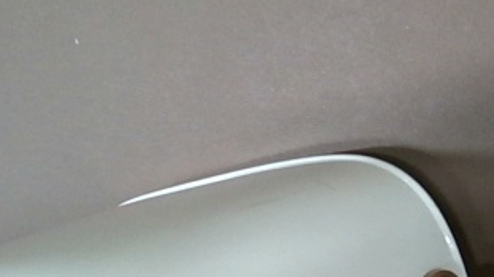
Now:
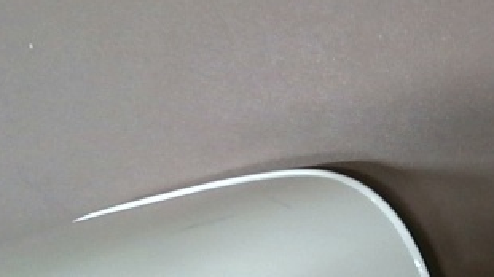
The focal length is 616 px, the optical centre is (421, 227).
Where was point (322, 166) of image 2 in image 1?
[356, 151]
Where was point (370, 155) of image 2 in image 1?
[399, 139]
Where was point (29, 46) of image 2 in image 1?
[73, 43]
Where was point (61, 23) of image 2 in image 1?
[104, 20]
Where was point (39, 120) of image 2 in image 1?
[83, 111]
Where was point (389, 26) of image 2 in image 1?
[415, 18]
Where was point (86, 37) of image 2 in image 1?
[128, 33]
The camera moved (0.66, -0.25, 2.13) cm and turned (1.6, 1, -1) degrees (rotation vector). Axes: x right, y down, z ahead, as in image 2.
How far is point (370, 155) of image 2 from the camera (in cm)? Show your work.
Same point in image 1: (399, 139)
Lens distortion: small
Without the rotation = (399, 139) rotated by (-1.6, -1, 1) degrees = (390, 156)
Shift in x = 390 - 370 = 20 px
Pixels from centre = 390 - 421 = -31 px
Depth = (focal length * move right - pixels from centre * move ahead) / shift = (616 * 0.66 - (-31) * 2.13) / 20 = (406.56 - (-66.03)) / 20 = 472.59 / 20 = 23.6 cm
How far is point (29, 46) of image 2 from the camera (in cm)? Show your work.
Same point in image 1: (73, 43)
Lens distortion: too large to triangulate
Depth ≈ 31.1 cm
